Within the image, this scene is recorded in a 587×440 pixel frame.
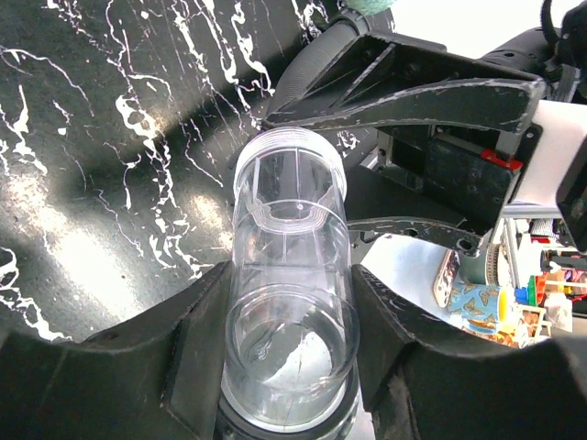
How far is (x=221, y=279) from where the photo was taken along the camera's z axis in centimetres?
12.0

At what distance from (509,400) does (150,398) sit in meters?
0.053

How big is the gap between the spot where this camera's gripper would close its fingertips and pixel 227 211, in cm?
26.2

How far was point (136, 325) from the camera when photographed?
0.265 ft

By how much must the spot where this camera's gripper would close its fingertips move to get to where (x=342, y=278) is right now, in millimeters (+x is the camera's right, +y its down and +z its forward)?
(18, 0, -25)

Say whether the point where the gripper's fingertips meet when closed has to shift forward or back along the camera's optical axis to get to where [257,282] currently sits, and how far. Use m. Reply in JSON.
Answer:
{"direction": "back", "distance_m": 0.032}

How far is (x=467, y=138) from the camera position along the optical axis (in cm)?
19.8

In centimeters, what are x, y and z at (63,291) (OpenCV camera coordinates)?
(-18.3, 5.4, 28.1)

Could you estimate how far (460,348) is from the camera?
0.064m

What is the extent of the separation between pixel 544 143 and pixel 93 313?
13.22 inches

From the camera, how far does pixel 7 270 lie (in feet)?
0.837

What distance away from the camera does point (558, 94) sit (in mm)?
203

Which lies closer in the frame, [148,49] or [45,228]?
[45,228]

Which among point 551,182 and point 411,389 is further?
point 551,182

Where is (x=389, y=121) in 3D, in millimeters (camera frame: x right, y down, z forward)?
(46, -50, 173)

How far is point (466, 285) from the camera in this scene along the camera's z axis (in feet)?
2.851

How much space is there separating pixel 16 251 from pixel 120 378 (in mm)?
275

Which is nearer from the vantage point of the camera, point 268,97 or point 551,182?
point 551,182

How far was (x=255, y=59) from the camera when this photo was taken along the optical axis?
425 mm

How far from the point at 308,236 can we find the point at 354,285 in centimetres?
2.3

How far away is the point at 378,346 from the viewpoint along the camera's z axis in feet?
0.292

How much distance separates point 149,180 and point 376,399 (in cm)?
30.1

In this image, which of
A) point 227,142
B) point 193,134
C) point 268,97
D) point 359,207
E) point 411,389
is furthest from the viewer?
point 268,97

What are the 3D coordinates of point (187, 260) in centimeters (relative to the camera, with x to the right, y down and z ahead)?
(-10.9, 3.8, 36.2)

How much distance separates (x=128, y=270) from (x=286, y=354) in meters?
0.255

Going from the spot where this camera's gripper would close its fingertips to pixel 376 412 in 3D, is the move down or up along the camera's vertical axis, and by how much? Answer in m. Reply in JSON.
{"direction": "down", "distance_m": 0.029}

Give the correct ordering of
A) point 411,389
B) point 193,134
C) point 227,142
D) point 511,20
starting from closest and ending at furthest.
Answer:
point 411,389 → point 193,134 → point 227,142 → point 511,20
